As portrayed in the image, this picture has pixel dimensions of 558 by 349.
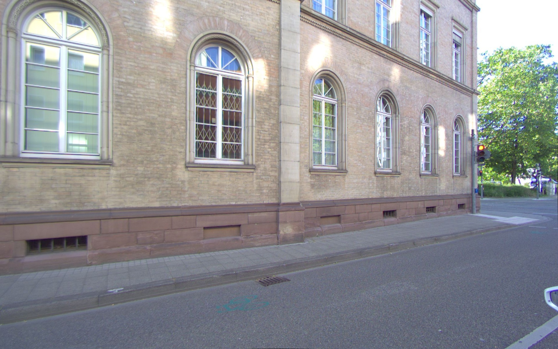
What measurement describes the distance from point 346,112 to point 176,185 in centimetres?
555

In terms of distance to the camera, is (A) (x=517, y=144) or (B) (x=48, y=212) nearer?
(B) (x=48, y=212)

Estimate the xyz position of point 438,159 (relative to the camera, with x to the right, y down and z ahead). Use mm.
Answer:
(6914, -739, 12577)

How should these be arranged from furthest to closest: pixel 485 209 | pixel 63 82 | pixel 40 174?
pixel 485 209 → pixel 63 82 → pixel 40 174

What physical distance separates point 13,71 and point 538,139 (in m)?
45.0

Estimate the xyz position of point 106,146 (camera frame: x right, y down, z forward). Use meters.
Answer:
(-3.21, -0.53, 5.26)

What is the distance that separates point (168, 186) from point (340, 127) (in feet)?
17.4

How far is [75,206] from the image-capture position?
16.6 ft

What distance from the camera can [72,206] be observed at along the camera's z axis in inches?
198

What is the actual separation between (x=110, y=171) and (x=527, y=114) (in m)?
36.6

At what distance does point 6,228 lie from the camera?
180 inches

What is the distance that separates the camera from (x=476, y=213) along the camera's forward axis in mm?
13081

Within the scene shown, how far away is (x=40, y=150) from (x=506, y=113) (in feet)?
129

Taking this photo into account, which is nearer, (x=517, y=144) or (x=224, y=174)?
(x=224, y=174)

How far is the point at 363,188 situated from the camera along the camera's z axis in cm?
936

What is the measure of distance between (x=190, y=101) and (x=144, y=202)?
2200 mm

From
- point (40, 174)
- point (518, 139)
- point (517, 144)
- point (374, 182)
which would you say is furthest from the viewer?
point (517, 144)

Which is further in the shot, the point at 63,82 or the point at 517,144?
the point at 517,144

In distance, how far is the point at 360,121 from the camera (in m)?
9.29

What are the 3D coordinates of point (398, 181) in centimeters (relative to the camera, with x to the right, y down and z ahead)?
(439, 18, 1067)

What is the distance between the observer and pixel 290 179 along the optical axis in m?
7.02

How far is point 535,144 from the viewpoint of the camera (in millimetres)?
36065

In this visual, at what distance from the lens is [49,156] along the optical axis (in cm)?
509
